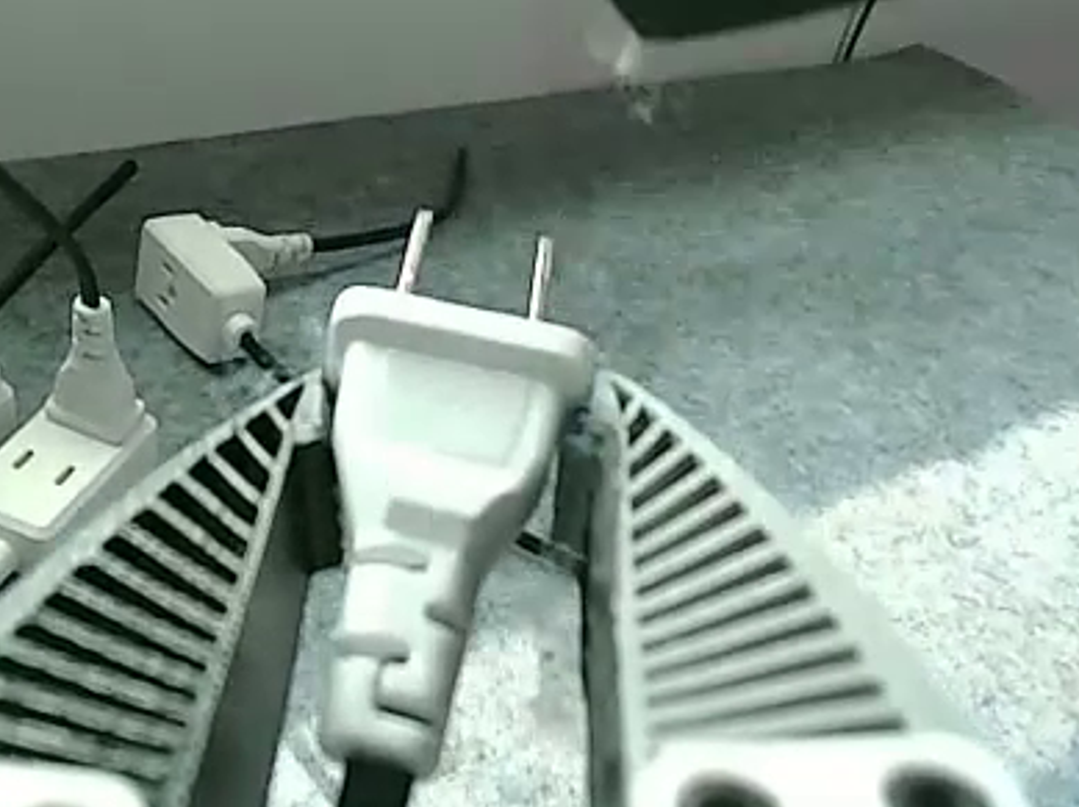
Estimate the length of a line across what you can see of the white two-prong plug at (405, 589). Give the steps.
Real size ≈ 4.3 cm
Endpoints: (365, 758), (472, 308)
Size in pixels = √((472 - 365)² + (758 - 308)²) = 463 px
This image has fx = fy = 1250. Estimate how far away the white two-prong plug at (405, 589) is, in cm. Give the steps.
Distance = focal length · real size / size in pixels = 1250 · 4.3 / 463 = 11.6 cm
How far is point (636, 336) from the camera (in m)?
0.43
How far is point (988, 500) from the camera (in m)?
0.38
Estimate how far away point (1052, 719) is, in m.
0.30
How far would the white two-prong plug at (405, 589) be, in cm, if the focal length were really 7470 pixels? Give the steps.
Distance = focal length · real size / size in pixels = 7470 · 4.3 / 463 = 69.4 cm
